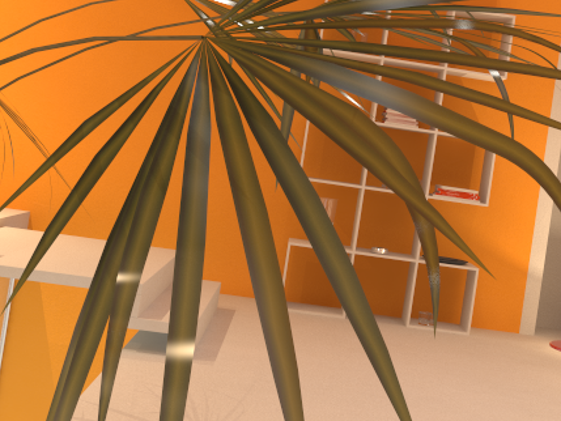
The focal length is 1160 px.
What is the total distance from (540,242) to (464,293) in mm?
609

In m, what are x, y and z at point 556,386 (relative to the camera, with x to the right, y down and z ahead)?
(1.37, 0.88, 5.74)

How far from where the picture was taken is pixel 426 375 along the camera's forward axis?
558 centimetres

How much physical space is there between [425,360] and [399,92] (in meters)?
4.89

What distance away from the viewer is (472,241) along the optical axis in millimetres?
7499

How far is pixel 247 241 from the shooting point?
111 centimetres

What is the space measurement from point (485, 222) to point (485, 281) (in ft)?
1.26

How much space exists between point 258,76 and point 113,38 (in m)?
0.32

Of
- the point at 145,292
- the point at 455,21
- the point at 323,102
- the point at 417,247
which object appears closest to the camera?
the point at 323,102

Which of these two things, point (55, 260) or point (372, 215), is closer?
point (55, 260)

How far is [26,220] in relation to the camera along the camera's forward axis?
7488 millimetres

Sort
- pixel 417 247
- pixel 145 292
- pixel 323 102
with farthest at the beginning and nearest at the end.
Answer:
pixel 417 247, pixel 145 292, pixel 323 102

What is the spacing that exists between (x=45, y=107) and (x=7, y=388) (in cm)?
176

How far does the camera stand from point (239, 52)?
1390 mm

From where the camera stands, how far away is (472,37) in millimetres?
7425

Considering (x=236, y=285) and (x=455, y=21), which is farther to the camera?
(x=236, y=285)

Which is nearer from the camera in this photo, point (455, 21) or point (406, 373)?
point (455, 21)

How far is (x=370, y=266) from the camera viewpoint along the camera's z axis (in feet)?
24.7

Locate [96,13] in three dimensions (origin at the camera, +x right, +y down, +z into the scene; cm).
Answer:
(-116, -125, 746)

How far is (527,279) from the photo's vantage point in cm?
750

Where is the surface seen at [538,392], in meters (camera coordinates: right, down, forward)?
(1.23, 0.87, 5.50)

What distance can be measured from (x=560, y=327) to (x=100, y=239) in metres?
3.25

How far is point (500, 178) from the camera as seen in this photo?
747 cm
